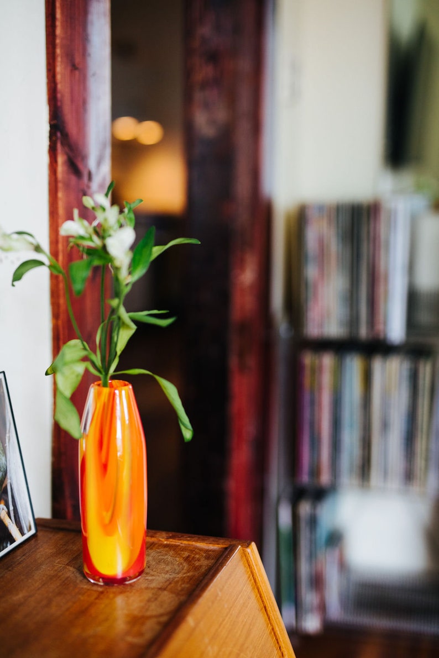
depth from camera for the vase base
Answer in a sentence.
I'd say 99.3 cm.
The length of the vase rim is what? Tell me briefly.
around 4.4 cm
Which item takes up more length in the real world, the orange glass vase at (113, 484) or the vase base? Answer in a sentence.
I'd go with the orange glass vase.
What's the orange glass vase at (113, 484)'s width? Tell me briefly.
About 6.9 cm, judging by the image.
